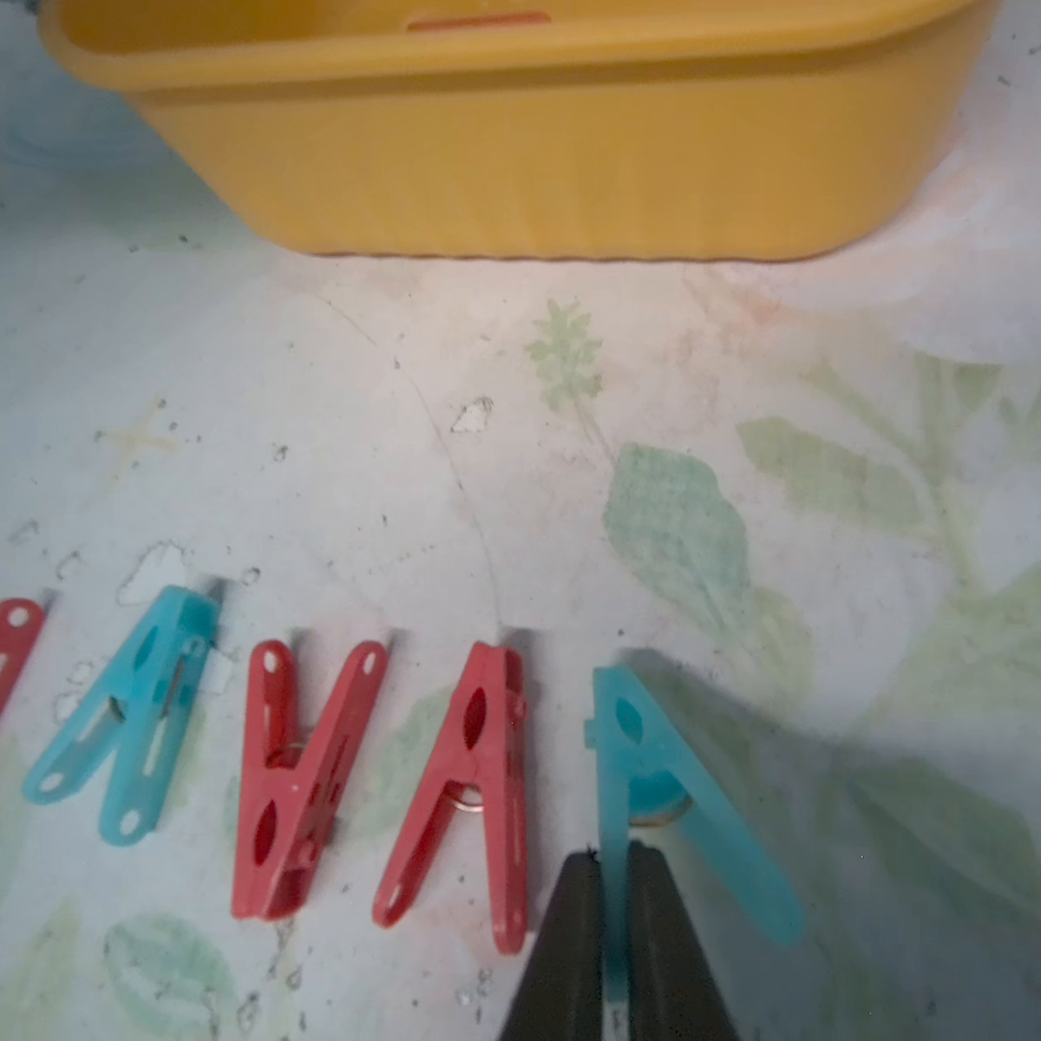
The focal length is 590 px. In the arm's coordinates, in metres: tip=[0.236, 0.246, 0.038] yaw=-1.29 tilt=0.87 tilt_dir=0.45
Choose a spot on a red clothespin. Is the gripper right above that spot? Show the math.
Red clothespin: at (480, 739)
Going straight down, the gripper lands at: (604, 874)
Offset right in the picture ≈ -0.033 m
Offset up in the picture ≈ 0.022 m
Picture right, in the arm's axes = (cos(yaw), sin(yaw)) = (cos(-1.29), sin(-1.29)) = (0.277, -0.961)
Picture up, in the arm's axes = (-sin(yaw), cos(yaw)) = (0.961, 0.277)
Move = offset right × picture right + offset up × picture up = -0.033 × (0.277, -0.961) + 0.022 × (0.961, 0.277) = (0.012, 0.038) m
New position = tip + move = (0.236, 0.246) + (0.012, 0.038) = (0.248, 0.284) m
Length of the move = √(0.012² + 0.038²) = 0.040 m
Lined up (within 0.02 m)? 0.040 ≥ 0.02, so no
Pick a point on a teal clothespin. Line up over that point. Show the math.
Teal clothespin: at (133, 713)
Going straight down, the gripper lands at: (604, 874)
Offset right in the picture ≈ -0.119 m
Offset up in the picture ≈ 0.027 m
Picture right, in the arm's axes = (cos(yaw), sin(yaw)) = (cos(-1.29), sin(-1.29)) = (0.277, -0.961)
Picture up, in the arm's axes = (-sin(yaw), cos(yaw)) = (0.961, 0.277)
Move = offset right × picture right + offset up × picture up = -0.119 × (0.277, -0.961) + 0.027 × (0.961, 0.277) = (-0.007, 0.122) m
New position = tip + move = (0.236, 0.246) + (-0.007, 0.122) = (0.229, 0.368) m
Length of the move = √((-0.007)² + 0.122²) = 0.122 m
Lined up already (within 0.02 m)? 0.122 ≥ 0.02, so no
